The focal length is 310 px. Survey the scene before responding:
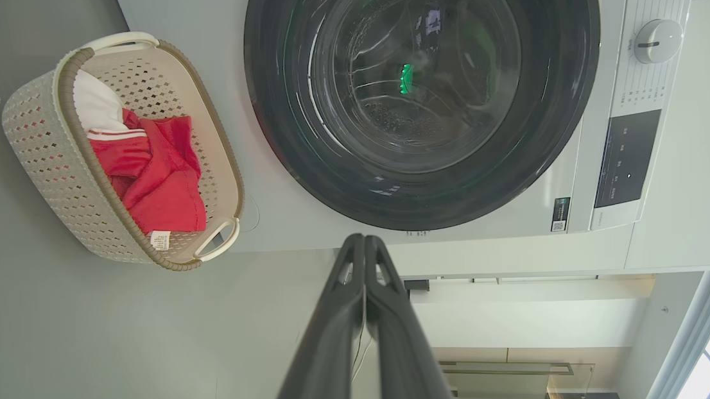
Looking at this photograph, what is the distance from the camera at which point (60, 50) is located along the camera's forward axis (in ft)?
1.302

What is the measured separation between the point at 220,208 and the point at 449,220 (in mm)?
356

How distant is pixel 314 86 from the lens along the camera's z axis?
1.503 feet

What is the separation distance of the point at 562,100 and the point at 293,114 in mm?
364

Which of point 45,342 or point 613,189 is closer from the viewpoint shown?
point 45,342

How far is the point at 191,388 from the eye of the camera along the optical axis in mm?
588

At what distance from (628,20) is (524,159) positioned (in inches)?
9.12

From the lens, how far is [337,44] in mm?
444

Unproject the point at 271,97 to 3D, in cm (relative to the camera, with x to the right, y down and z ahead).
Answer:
(-11.6, -14.2, 45.0)

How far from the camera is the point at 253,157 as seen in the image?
539 millimetres

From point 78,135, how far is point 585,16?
1.779ft

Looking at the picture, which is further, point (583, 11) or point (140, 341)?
point (140, 341)

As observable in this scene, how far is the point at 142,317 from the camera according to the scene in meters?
0.498

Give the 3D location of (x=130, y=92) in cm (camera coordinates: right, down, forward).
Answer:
(-29.6, -14.1, 42.6)

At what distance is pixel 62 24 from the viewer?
1.308ft

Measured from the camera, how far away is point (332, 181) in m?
0.488

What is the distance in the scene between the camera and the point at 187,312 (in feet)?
1.942

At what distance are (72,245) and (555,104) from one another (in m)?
0.653

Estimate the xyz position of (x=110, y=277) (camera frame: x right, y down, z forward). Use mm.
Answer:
(-349, 111, 449)

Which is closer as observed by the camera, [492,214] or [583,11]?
[583,11]

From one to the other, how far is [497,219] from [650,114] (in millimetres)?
282
